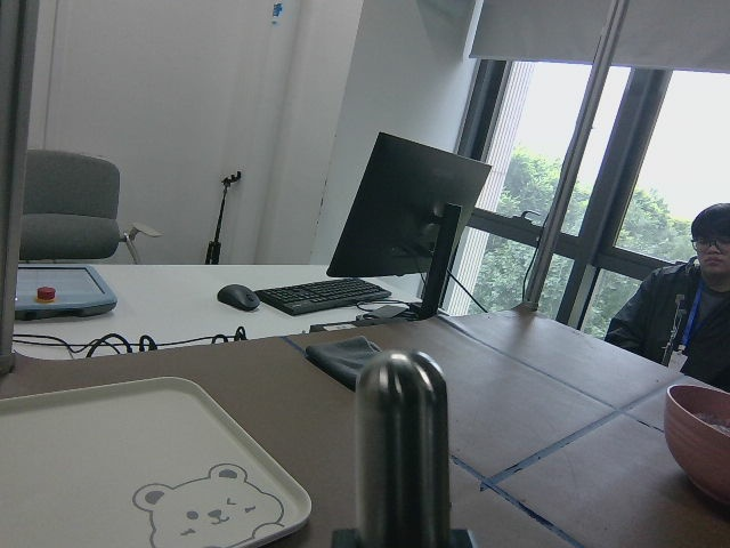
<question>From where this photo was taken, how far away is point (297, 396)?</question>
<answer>0.7 metres</answer>
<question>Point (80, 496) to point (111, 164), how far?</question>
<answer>2.1 metres</answer>
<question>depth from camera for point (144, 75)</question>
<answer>2.4 metres</answer>
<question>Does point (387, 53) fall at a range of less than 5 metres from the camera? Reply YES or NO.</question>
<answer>YES</answer>
